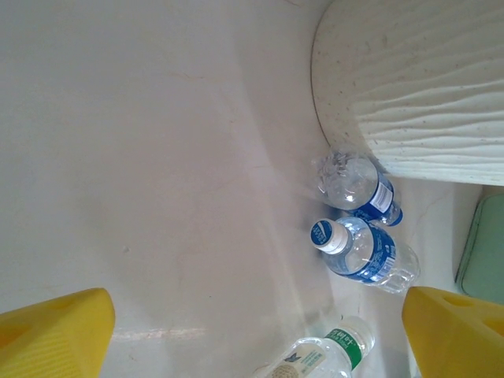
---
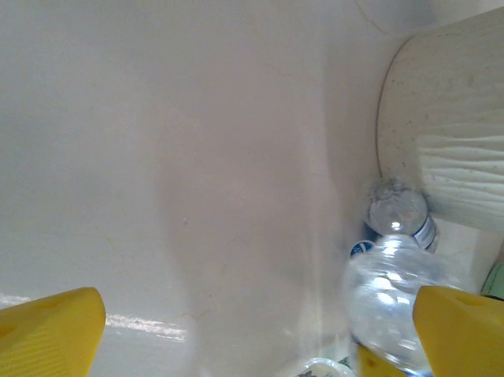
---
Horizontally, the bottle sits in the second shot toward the right.
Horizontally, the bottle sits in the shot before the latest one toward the right.
